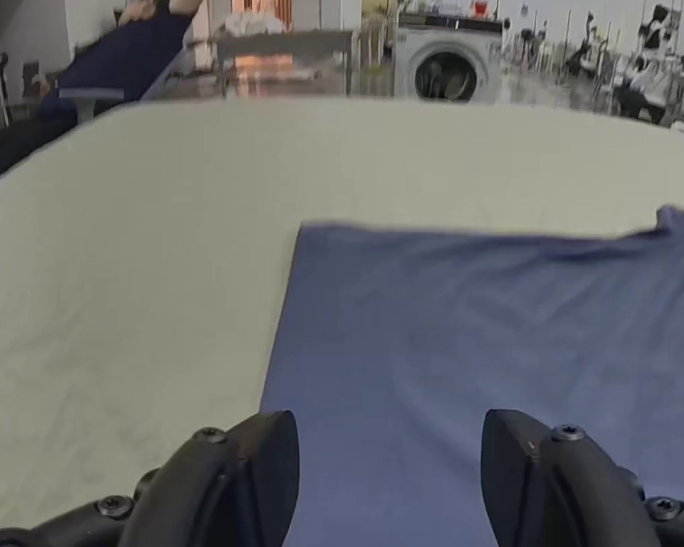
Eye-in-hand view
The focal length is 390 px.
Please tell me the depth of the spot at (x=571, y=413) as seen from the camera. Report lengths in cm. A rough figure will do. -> 23
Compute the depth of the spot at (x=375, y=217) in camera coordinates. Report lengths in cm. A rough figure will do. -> 45
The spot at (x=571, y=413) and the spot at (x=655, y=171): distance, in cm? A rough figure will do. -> 67
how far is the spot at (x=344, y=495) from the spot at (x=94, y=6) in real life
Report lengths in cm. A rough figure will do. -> 639
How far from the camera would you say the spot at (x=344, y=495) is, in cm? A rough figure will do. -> 20
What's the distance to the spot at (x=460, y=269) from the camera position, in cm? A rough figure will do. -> 37
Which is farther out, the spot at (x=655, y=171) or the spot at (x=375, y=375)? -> spot at (x=655, y=171)
